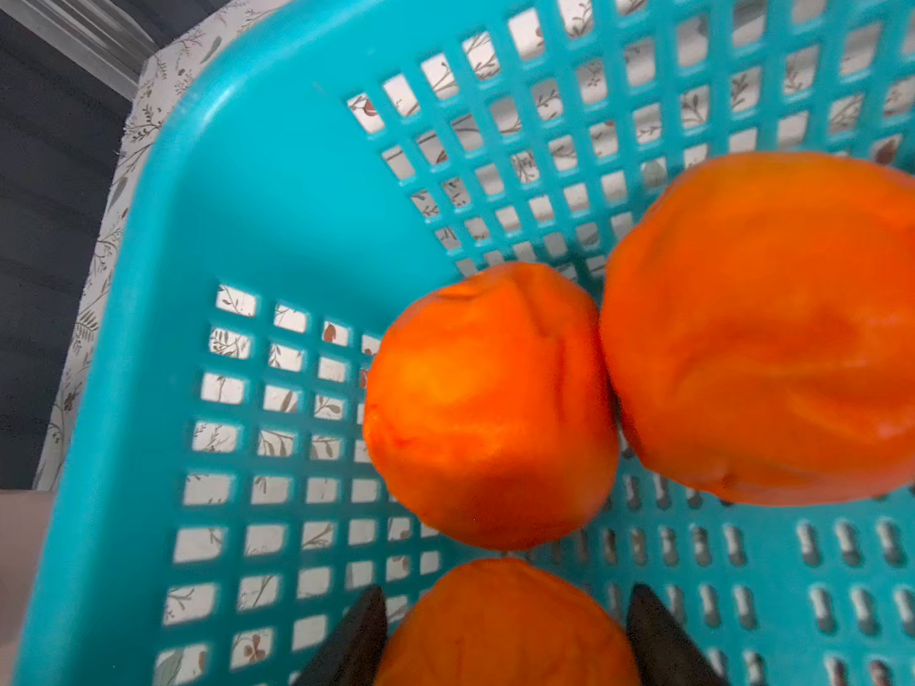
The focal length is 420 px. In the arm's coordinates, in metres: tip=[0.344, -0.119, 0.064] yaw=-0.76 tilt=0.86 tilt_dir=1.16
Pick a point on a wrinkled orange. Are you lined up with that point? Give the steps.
Wrinkled orange: pixel (505, 670)
Spot straight below the gripper: (504, 605)
Gap right in the picture: about 0.010 m
Gap up in the picture: about -0.004 m
Picture right, in the arm's axes = (cos(yaw), sin(yaw)) = (cos(-0.76), sin(-0.76)) = (0.725, -0.689)
Picture up, in the arm's axes = (-sin(yaw), cos(yaw)) = (0.689, 0.725)
Move = gap right * picture right + gap up * picture up = 0.010 * (0.725, -0.689) + (-0.004) * (0.689, 0.725) = (0.004, -0.010) m
Goal = tip + move = (0.344, -0.119) + (0.004, -0.010) = (0.348, -0.129) m
Length of the move = sqrt(0.004^2 + (-0.010)^2) = 0.011 m
Lined up (within 0.02 m)? 0.011 < 0.02, so yes
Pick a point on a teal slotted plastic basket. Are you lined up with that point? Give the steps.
Teal slotted plastic basket: pixel (115, 381)
Spot straight below the gripper: (504, 605)
Gap right in the picture: about -0.059 m
Gap up in the picture: about 0.042 m
Picture right, in the arm's axes = (cos(yaw), sin(yaw)) = (cos(-0.76), sin(-0.76)) = (0.725, -0.689)
Picture up, in the arm's axes = (-sin(yaw), cos(yaw)) = (0.689, 0.725)
Move = gap right * picture right + gap up * picture up = -0.059 * (0.725, -0.689) + 0.042 * (0.689, 0.725) = (-0.014, 0.071) m
Goal = tip + move = (0.344, -0.119) + (-0.014, 0.071) = (0.330, -0.048) m
Length of the move = sqrt((-0.014)^2 + 0.071^2) = 0.072 m
Lined up (within 0.02 m)? 0.072 >= 0.02, so no
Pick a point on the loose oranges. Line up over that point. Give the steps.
Loose oranges: pixel (800, 331)
Spot straight below the gripper: (504, 605)
Gap right in the picture: about 0.061 m
Gap up in the picture: about 0.044 m
Picture right, in the arm's axes = (cos(yaw), sin(yaw)) = (cos(-0.76), sin(-0.76)) = (0.725, -0.689)
Picture up, in the arm's axes = (-sin(yaw), cos(yaw)) = (0.689, 0.725)
Move = gap right * picture right + gap up * picture up = 0.061 * (0.725, -0.689) + 0.044 * (0.689, 0.725) = (0.075, -0.010) m
Goal = tip + move = (0.344, -0.119) + (0.075, -0.010) = (0.419, -0.129) m
Length of the move = sqrt(0.075^2 + (-0.010)^2) = 0.076 m
Lined up before the move (within 0.02 m)? 0.076 >= 0.02, so no
